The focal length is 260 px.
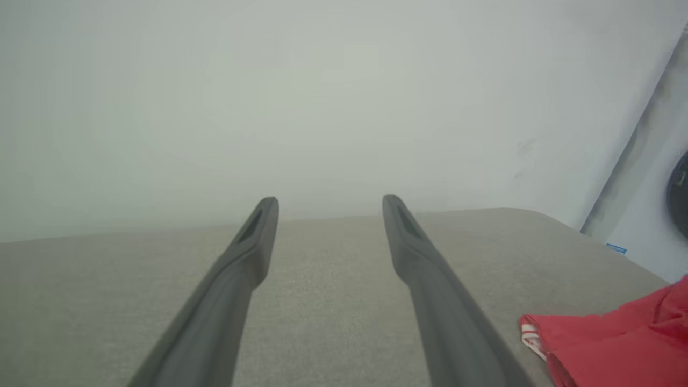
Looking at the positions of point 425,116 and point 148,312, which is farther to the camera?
point 425,116

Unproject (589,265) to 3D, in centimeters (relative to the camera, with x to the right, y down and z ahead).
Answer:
(40.2, 13.4, 41.4)

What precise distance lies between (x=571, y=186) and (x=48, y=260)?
134.2 centimetres

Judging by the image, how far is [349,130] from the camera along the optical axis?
0.599 metres

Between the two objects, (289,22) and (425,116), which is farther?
(425,116)

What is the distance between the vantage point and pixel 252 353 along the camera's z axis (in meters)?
0.229

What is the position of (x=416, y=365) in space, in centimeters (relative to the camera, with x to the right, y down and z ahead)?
(6.7, 16.4, 23.4)

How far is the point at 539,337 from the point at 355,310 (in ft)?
0.642

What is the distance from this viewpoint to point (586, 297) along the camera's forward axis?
0.341 m

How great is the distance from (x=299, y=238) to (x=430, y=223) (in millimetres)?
244

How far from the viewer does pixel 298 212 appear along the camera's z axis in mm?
636

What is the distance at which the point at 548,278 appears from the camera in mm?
369

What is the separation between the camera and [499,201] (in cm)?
83.5

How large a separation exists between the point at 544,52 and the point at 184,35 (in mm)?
845

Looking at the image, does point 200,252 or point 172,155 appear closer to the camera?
point 200,252

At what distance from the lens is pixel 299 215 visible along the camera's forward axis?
2.096ft

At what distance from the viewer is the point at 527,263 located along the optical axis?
0.399 m
